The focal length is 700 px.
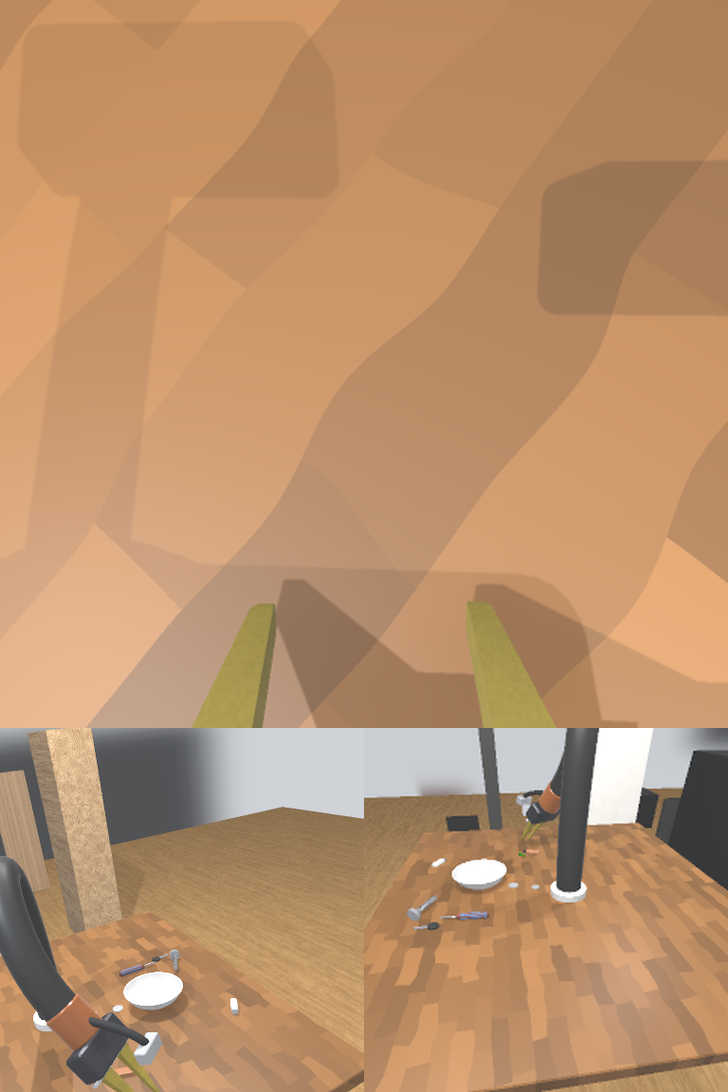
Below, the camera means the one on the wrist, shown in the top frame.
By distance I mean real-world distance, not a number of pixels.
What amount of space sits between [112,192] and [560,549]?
11.1 centimetres

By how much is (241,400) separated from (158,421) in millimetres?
16

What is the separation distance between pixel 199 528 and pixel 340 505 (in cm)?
2.6

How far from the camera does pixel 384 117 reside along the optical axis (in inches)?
5.66

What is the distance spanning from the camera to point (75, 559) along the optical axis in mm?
126

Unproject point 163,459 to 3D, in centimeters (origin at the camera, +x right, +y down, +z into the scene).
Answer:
(-3.7, 1.8, 12.9)

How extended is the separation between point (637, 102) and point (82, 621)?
14.3 centimetres

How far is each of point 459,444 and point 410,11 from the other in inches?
3.68

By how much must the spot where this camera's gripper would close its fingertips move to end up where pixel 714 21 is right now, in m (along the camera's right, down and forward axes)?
(0.070, -0.110, 0.029)

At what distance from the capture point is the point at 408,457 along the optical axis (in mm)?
126

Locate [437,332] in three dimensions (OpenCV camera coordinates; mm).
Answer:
(14, -6, 131)

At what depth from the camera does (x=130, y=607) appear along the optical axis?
12.3 cm

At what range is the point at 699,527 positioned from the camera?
119 millimetres

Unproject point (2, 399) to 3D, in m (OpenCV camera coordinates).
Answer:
(-0.070, 0.007, 0.135)

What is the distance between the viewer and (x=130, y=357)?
0.443 ft

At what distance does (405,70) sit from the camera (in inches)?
5.76

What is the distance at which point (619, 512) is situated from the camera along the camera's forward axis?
12.0cm

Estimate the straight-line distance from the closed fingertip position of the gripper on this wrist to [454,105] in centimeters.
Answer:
9.9

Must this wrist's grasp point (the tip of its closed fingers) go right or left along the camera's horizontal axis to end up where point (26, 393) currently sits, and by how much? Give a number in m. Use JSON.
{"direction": "left", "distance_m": 0.066}

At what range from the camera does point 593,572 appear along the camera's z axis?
0.12 m

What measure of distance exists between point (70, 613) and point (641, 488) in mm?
102
